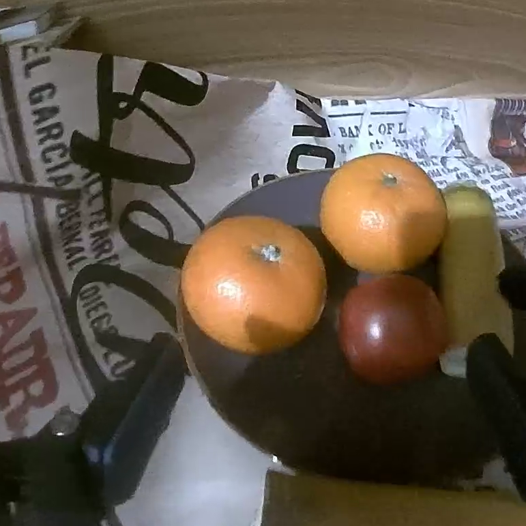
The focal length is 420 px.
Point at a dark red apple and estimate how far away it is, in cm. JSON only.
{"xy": [392, 323], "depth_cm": 16.0}
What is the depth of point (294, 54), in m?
0.29
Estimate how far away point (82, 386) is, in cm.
16.3
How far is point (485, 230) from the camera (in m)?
0.22
